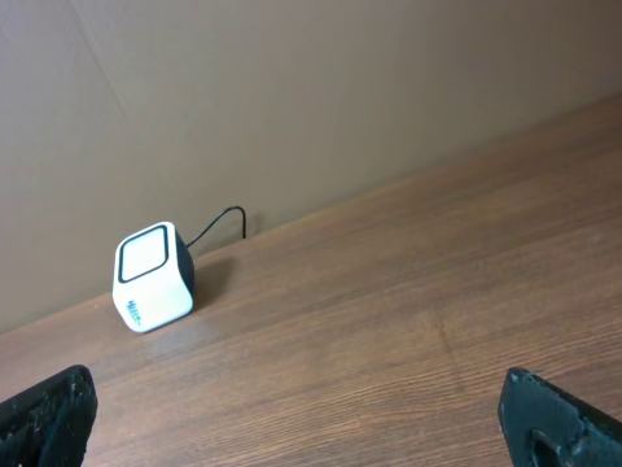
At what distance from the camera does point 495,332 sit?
0.32 metres

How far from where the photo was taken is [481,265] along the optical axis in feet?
1.28

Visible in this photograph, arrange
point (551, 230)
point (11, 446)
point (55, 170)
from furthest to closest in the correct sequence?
point (55, 170)
point (551, 230)
point (11, 446)

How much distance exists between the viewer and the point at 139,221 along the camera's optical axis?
2.118ft

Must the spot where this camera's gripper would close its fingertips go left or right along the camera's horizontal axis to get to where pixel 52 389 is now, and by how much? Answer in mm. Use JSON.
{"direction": "left", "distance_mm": 46}

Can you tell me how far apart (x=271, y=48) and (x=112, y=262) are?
41.8cm

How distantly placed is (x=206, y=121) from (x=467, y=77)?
1.191 feet

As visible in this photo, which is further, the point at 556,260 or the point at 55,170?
the point at 55,170

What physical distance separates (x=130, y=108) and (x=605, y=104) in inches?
25.36

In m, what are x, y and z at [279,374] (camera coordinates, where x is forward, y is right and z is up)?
(0.368, -0.028, -0.123)

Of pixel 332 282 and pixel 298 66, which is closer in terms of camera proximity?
pixel 332 282

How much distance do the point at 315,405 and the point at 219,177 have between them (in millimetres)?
394

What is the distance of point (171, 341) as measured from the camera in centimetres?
48.1

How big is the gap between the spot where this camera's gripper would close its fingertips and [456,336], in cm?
26.6

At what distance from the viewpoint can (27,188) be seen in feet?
2.01

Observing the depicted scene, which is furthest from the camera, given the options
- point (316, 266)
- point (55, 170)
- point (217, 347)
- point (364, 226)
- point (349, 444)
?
point (55, 170)

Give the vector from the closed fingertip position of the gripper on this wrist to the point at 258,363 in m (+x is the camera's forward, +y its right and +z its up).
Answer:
(0.295, -0.046, -0.087)

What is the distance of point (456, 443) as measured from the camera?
0.26m

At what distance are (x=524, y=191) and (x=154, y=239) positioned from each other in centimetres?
45.1

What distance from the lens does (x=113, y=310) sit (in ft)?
2.02

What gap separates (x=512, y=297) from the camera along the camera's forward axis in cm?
34.1

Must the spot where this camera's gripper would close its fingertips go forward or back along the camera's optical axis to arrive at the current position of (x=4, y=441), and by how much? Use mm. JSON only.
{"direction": "back", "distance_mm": 30}

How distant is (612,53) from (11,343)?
0.99 m

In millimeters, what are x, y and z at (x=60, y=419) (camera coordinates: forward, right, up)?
(80, -49, -36)

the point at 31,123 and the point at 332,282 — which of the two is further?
the point at 31,123

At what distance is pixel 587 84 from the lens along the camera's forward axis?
586mm

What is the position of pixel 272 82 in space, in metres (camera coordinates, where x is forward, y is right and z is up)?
(0.567, -0.052, 0.205)
